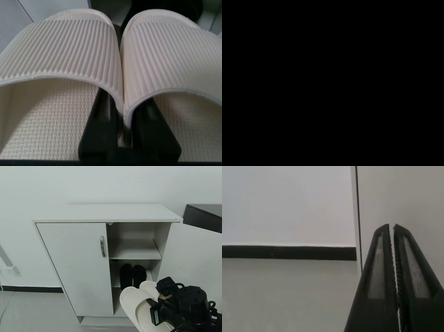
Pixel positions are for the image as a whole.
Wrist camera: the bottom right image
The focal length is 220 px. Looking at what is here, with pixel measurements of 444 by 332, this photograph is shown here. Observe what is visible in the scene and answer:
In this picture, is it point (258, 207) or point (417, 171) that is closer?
point (417, 171)

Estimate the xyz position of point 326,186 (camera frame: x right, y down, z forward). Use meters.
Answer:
(-0.017, -0.191, 0.681)

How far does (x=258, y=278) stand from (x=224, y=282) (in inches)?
4.60

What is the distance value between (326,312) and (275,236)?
0.333 metres

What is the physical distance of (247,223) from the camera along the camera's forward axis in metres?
0.834

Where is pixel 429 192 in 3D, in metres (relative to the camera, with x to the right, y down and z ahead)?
(0.173, -0.103, 0.376)

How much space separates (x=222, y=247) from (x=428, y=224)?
2.568 ft

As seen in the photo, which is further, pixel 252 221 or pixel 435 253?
pixel 252 221

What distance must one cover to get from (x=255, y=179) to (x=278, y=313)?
1.386ft

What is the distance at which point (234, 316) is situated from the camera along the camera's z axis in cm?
78.5

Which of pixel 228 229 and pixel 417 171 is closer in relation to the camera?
pixel 417 171

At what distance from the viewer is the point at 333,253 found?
33.52 inches

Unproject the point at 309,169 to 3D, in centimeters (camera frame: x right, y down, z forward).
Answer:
(-6.6, -23.0, 65.8)

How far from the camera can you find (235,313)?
2.585 feet

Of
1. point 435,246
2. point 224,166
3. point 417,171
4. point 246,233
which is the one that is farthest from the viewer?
point 246,233

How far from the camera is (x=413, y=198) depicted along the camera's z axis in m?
0.389

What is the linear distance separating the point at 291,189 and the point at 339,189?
147 mm

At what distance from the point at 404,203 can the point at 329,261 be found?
51.3 cm

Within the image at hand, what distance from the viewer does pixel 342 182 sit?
665 millimetres

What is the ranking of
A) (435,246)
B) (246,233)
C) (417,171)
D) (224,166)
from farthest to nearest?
(246,233), (224,166), (435,246), (417,171)

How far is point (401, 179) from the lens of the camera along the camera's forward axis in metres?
0.369

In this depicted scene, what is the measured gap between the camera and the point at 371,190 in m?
0.390

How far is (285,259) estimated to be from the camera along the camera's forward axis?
90.9 centimetres
